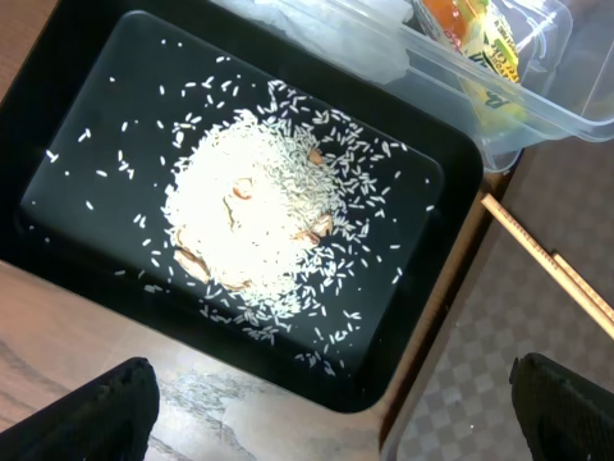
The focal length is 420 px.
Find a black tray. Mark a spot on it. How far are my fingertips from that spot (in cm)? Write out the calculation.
Where the fingertips would meet: at (327, 378), depth ≈ 9.5 cm
Black tray: at (70, 243), depth ≈ 26.8 cm
Ahead = object depth − fingertip depth = 26.8 − 9.5 = 17.3 cm
Right of the fingertips ≈ -16.9 cm
Down from the fingertips ≈ -2.6 cm
Total distance = √(ahead² + right² + down²) = √(17.3² + (-16.9)² + (-2.6)²) = 24.3 cm
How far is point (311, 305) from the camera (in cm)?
28.4
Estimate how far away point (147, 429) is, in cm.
9.1
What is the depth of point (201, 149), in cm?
27.9
